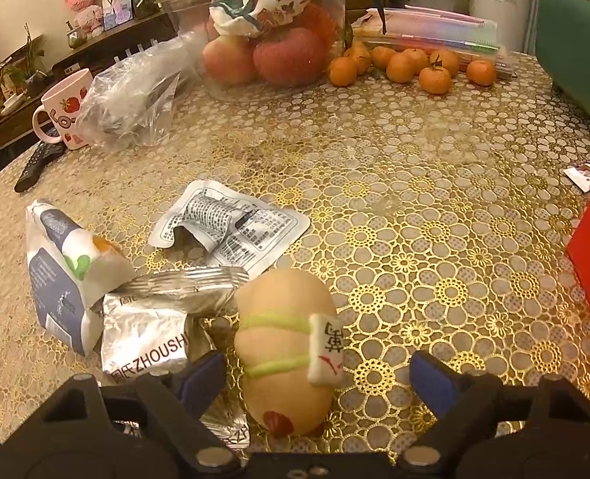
**Point (407, 309) to point (559, 178), how far?
A. 18.5 cm
B. 11.1 cm
C. 4.0 cm
D. 6.7 cm**
A.

**How far are point (98, 213) and point (397, 275) from each other?
A. 27.9 cm
B. 90.9 cm
C. 50.3 cm
D. 164.0 cm**
A.

**What is the distance between the camera and point (397, 275)?
A. 35.7 cm
B. 19.9 cm
C. 64.1 cm
D. 115.1 cm**
B.

